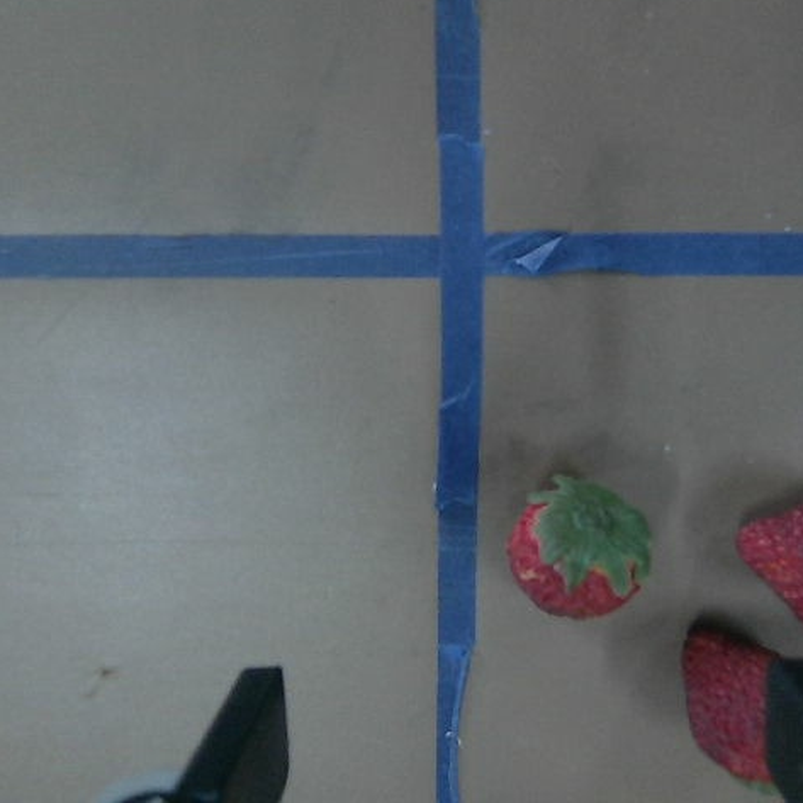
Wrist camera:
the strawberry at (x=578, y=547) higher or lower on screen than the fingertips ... Higher.
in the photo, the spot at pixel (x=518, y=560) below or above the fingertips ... Above.
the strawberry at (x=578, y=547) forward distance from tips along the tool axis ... 0.7 inches.
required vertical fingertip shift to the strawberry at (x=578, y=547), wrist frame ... Up: 0.9 inches.
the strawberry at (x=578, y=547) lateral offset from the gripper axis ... Right: 0.5 inches.
